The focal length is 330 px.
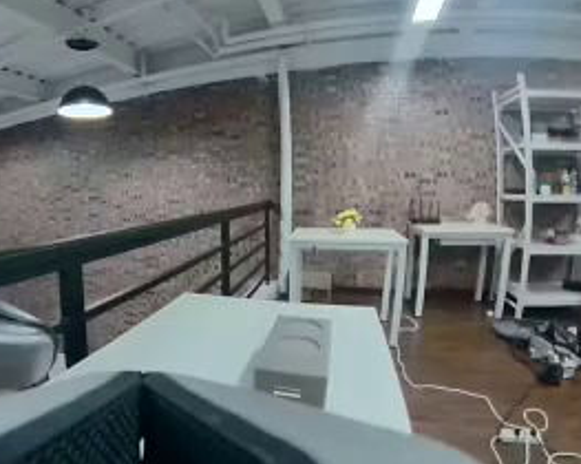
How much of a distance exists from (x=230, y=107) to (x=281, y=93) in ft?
1.808

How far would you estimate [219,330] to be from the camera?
0.798 metres

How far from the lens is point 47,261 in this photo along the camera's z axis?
2.033ft

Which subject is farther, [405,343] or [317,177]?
[317,177]

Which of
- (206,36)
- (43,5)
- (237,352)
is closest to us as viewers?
(237,352)

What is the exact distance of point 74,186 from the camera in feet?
11.467

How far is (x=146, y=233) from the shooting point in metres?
1.073

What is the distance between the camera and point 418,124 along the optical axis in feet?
10.500

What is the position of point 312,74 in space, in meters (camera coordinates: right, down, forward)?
(0.290, -1.518, 3.210)

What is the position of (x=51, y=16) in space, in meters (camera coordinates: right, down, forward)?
(-1.811, -1.832, 1.917)

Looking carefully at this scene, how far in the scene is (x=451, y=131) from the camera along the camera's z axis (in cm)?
318.2

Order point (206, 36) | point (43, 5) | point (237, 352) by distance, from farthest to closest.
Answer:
point (206, 36) > point (43, 5) > point (237, 352)

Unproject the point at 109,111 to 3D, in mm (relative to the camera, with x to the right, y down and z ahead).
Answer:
(-1476, -1045, 2422)

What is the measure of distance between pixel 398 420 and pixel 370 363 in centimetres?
17.7

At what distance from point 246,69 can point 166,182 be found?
146.4 cm

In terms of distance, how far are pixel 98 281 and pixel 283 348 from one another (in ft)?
12.252

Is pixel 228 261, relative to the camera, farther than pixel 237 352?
Yes

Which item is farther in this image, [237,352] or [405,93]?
[405,93]

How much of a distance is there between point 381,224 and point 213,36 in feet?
7.684

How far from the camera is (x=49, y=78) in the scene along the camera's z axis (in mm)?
3299

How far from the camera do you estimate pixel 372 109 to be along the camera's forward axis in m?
3.222

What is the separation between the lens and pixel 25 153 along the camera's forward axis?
3.470 meters

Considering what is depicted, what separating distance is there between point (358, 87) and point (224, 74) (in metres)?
1.323
